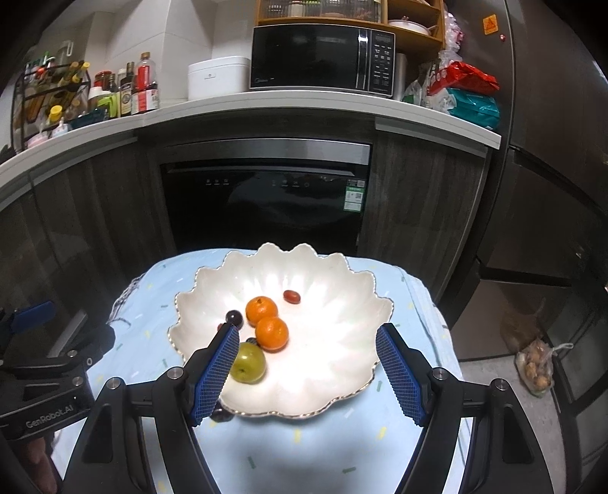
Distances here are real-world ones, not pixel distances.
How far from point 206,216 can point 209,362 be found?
0.630 metres

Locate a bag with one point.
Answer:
(537, 366)

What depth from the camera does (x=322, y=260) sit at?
38.1cm

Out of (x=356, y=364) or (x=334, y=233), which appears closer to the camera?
(x=356, y=364)

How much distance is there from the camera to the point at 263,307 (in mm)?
311

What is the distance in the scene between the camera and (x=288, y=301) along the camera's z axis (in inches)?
14.31

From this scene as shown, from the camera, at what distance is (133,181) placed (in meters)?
0.494

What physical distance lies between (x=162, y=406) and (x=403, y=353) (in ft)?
0.305

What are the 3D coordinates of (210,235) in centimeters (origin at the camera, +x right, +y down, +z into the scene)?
(-29.7, -8.0, 66.9)

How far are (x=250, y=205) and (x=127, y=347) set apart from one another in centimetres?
45.8

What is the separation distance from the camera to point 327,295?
0.365 m

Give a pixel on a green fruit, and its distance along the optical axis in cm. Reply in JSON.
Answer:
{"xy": [249, 362], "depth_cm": 23.5}

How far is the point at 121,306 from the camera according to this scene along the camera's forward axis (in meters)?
0.327

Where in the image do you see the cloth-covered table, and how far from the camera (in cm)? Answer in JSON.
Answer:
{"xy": [304, 448], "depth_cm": 19.2}

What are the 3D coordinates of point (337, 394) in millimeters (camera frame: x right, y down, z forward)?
(31, 136, 212)

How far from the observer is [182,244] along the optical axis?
0.701 metres

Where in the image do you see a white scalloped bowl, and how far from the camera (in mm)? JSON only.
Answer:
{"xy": [334, 304], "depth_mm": 356}

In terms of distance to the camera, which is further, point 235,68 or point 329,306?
point 235,68

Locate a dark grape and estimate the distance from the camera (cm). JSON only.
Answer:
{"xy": [221, 414], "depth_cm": 20.5}

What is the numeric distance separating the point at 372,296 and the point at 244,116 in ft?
1.579

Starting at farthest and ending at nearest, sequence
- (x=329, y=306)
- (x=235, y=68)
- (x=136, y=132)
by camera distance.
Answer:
(x=235, y=68) > (x=136, y=132) > (x=329, y=306)

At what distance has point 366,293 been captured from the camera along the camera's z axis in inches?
12.87
